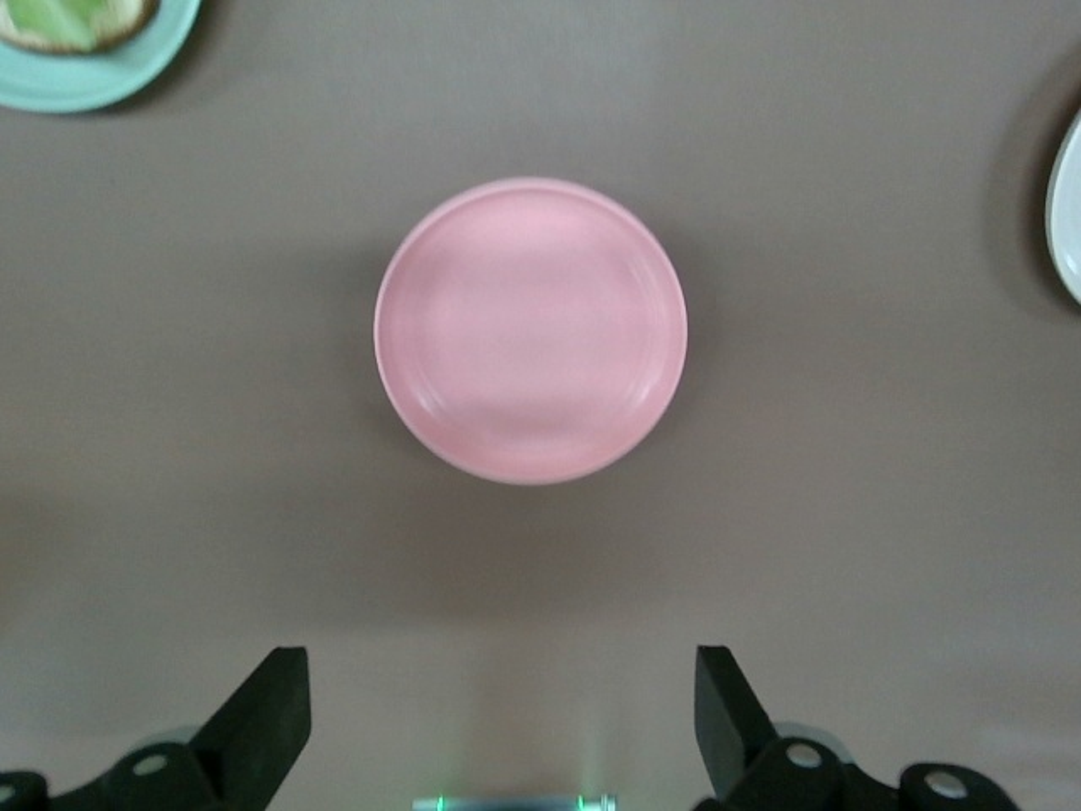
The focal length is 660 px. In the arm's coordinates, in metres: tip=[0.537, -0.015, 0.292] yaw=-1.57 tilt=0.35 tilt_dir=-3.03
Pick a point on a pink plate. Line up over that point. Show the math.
Pink plate: pixel (531, 313)
Going straight down, the gripper lands at: (510, 319)
Offset right in the picture: about 0.014 m
Offset up in the picture: about 0.004 m
Picture right, in the arm's axes = (cos(yaw), sin(yaw)) = (cos(-1.57), sin(-1.57)) = (0.001, -1.000)
Picture up, in the arm's axes = (-sin(yaw), cos(yaw)) = (1.000, 0.001)
Move = offset right * picture right + offset up * picture up = 0.014 * (0.001, -1.000) + 0.004 * (1.000, 0.001) = (0.004, -0.014) m
Target = tip + move = (0.537, -0.015) + (0.004, -0.014) = (0.541, -0.029) m
Distance to move = sqrt(0.004^2 + (-0.014)^2) = 0.015 m
Lined up to begin with (within 0.02 m)? 0.015 < 0.02, so yes
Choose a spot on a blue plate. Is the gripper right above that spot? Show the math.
Blue plate: pixel (39, 83)
Going straight down, the gripper lands at: (510, 319)
Offset right in the picture: about -0.250 m
Offset up in the picture: about 0.143 m
Picture right, in the arm's axes = (cos(yaw), sin(yaw)) = (cos(-1.57), sin(-1.57)) = (0.001, -1.000)
Picture up, in the arm's axes = (-sin(yaw), cos(yaw)) = (1.000, 0.001)
Move = offset right * picture right + offset up * picture up = -0.250 * (0.001, -1.000) + 0.143 * (1.000, 0.001) = (0.143, 0.250) m
Target = tip + move = (0.537, -0.015) + (0.143, 0.250) = (0.680, 0.235) m
Distance to move = sqrt(0.143^2 + 0.250^2) = 0.288 m
Lined up (within 0.02 m)? 0.288 >= 0.02, so no
